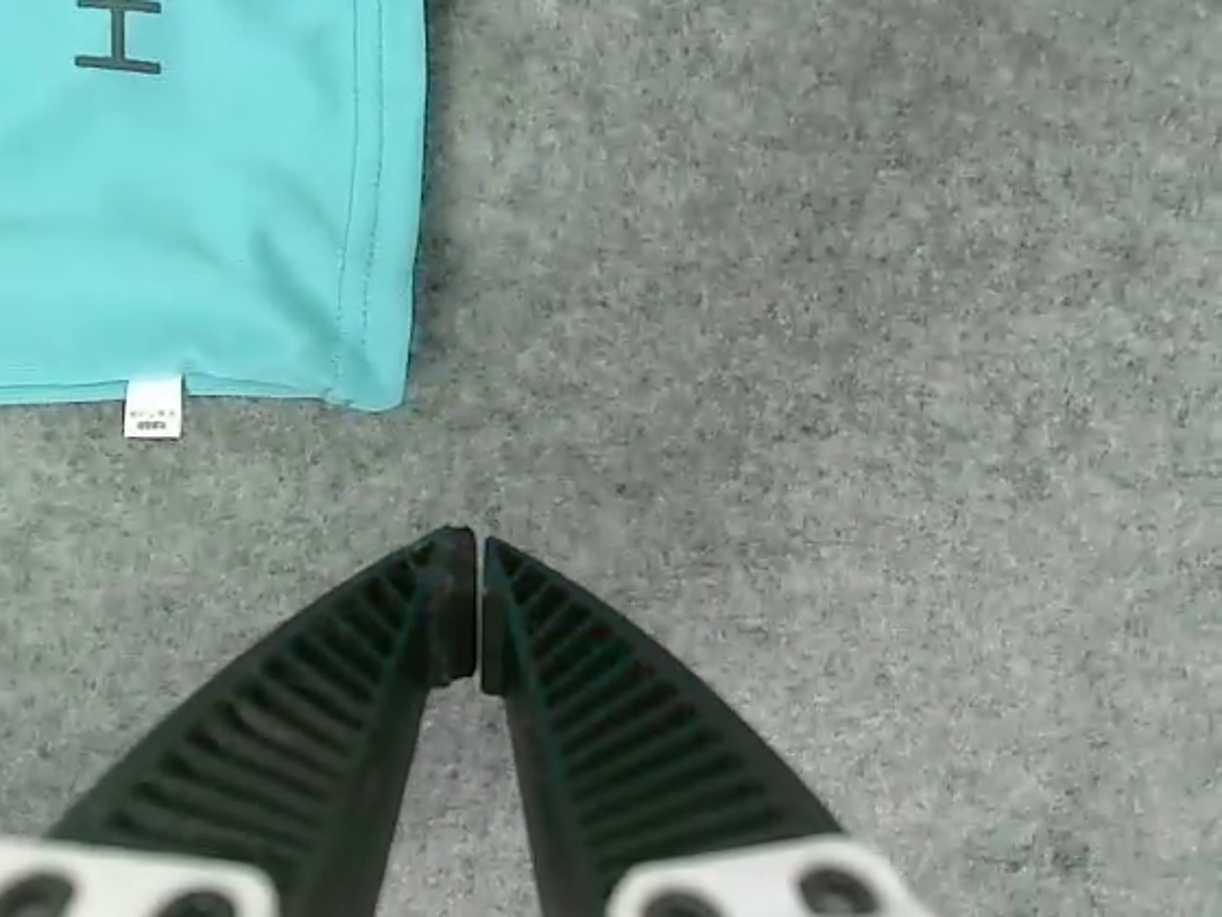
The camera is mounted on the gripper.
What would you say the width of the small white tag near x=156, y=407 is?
Close to 1.4cm.

